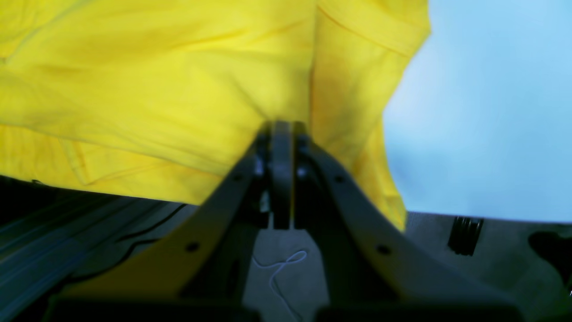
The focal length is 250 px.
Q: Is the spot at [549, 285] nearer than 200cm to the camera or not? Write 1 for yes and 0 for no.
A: 1
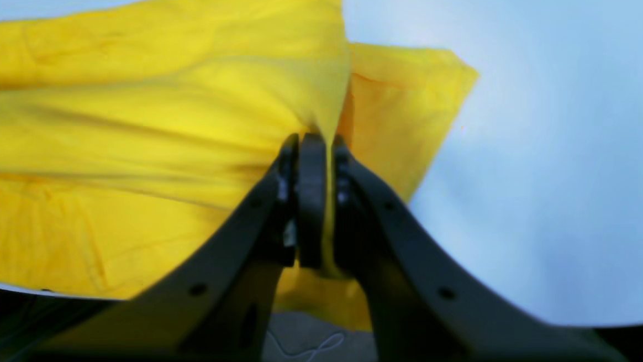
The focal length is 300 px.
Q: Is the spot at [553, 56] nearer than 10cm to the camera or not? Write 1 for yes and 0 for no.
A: 0
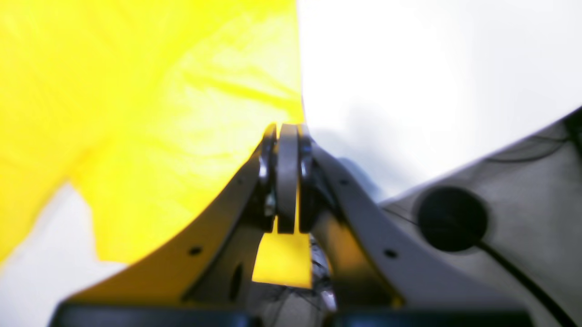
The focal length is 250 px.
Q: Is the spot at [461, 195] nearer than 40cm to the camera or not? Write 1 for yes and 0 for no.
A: 0
